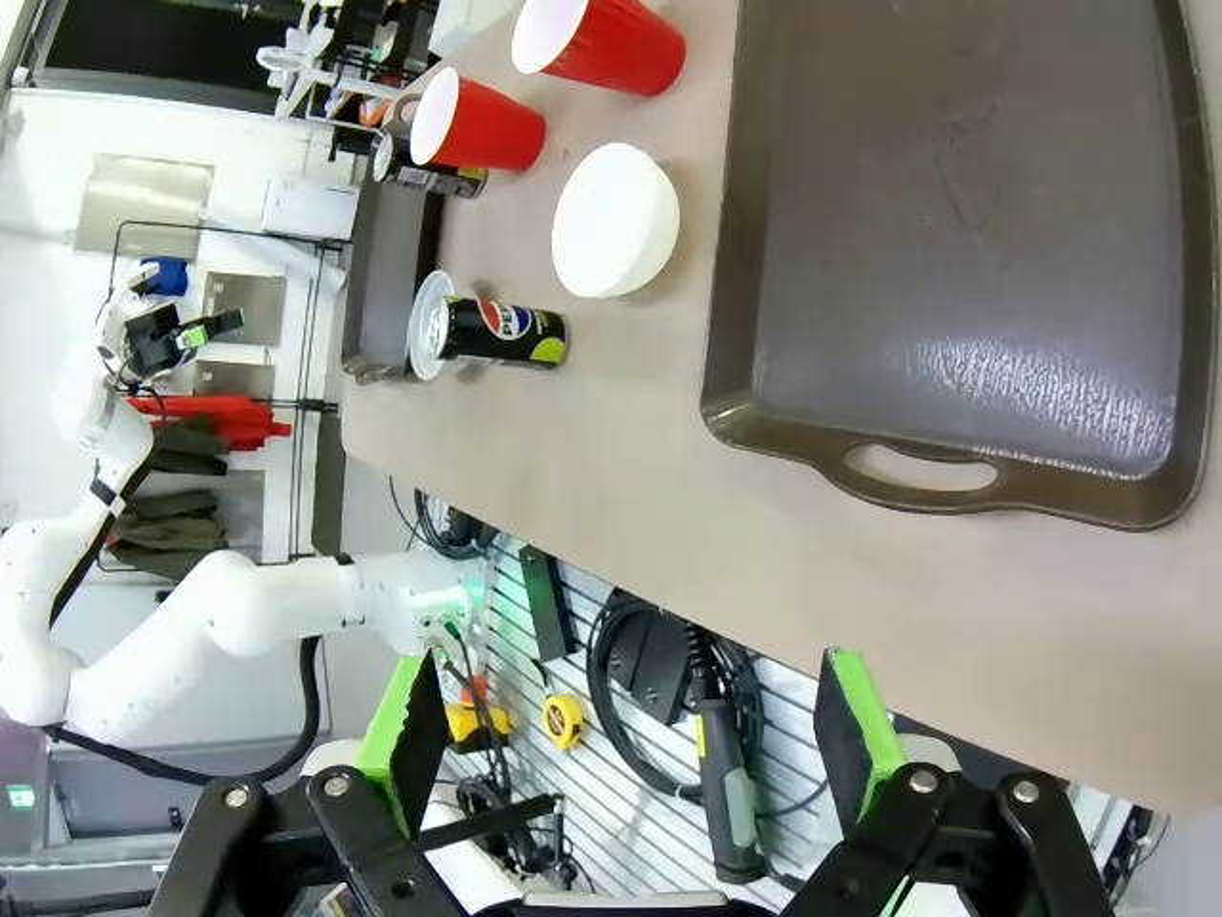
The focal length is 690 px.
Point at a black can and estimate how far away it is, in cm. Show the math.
Pixel: (485, 329)
Opposite edges: (498, 359), (504, 304)
Span in the image = √((504 − 498)² + (359 − 304)²) = 55 px
Physical span ≈ 4.4 cm
Distance = focal length × physical span ÷ span in the image = 690 × 4.4 ÷ 55 = 55.2 cm
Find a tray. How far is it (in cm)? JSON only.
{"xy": [965, 272], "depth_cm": 30.5}
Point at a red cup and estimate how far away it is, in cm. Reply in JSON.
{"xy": [600, 42], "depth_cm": 41.6}
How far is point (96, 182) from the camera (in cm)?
289.4
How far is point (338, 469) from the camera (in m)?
3.928
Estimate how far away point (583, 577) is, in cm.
79.9
